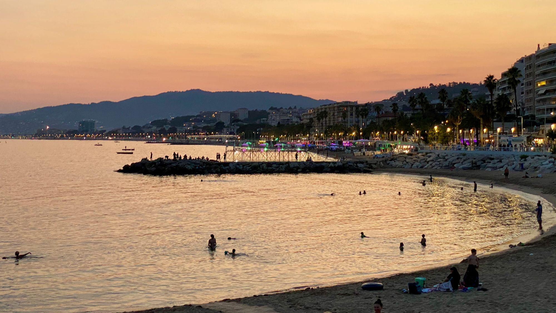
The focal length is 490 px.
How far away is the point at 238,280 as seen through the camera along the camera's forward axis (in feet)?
63.2

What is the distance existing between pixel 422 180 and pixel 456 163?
12.5 metres

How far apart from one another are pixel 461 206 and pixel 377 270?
22.0 meters

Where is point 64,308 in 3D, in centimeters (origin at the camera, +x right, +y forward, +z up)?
(-712, 1644, -504)

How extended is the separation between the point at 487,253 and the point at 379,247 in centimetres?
508

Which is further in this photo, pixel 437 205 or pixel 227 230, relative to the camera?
pixel 437 205

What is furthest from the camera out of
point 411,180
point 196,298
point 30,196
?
point 411,180

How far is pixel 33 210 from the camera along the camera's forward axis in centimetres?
4125

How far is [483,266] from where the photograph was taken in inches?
725

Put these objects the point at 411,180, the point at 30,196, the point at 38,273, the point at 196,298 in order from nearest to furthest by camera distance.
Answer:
the point at 196,298
the point at 38,273
the point at 30,196
the point at 411,180

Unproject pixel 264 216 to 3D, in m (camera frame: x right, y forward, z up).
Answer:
(-1.00, 35.91, -4.37)

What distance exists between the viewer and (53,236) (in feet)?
95.8

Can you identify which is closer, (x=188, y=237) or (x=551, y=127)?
(x=188, y=237)

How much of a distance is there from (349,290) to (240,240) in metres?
11.6

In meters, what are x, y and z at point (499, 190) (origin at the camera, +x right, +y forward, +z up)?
(21.46, 47.91, -3.26)

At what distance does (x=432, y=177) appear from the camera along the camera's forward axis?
206ft

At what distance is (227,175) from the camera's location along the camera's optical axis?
7894cm

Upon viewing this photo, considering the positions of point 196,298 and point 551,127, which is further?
point 551,127

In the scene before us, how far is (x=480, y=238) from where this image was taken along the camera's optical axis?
25.8 metres

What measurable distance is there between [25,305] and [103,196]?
3560 centimetres

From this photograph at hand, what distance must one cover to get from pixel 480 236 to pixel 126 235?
786 inches

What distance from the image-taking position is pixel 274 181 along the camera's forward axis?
66.9m

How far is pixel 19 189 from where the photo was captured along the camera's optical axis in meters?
60.4
